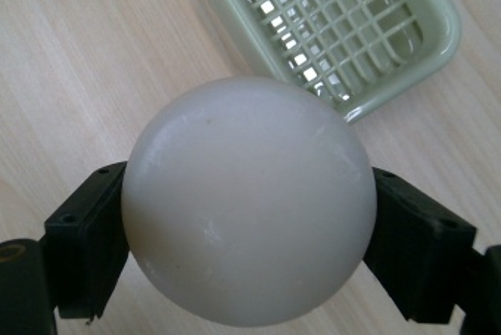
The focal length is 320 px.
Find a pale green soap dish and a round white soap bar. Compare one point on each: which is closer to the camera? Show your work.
Pale green soap dish: pixel (348, 37), depth ≈ 15.7 cm
Round white soap bar: pixel (249, 192), depth ≈ 7.3 cm
Compare the depths: 7.3 < 15.7
Closer: round white soap bar
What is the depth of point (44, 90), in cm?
18.9
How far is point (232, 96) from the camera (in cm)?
7.5
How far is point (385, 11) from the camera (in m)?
0.155
